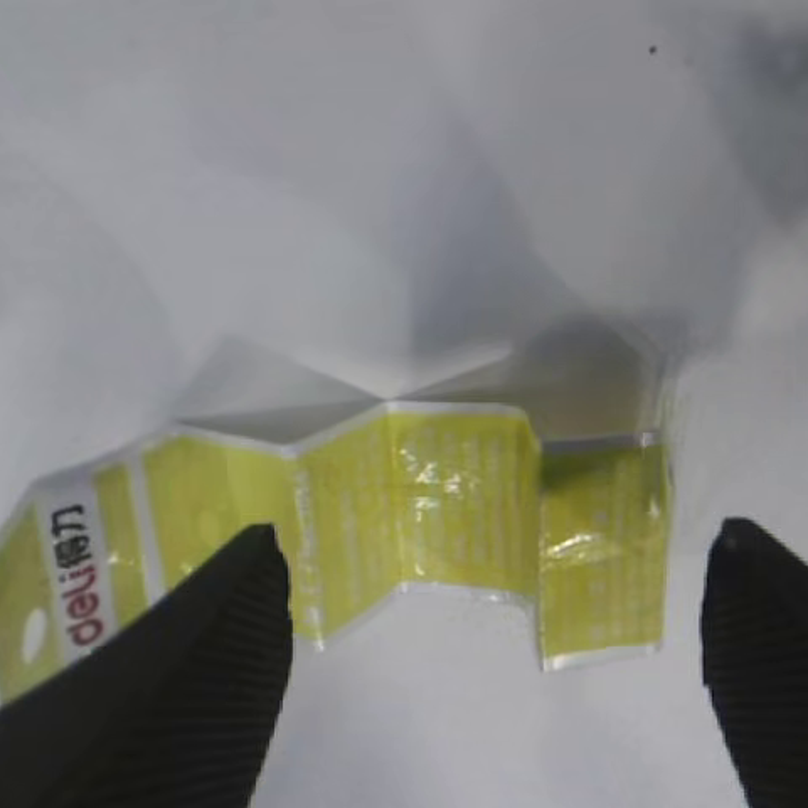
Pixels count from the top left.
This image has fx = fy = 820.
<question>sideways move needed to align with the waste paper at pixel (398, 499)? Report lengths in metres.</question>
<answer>Left: 0.017 metres</answer>
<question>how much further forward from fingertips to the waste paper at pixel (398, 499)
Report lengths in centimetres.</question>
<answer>2.8 centimetres</answer>
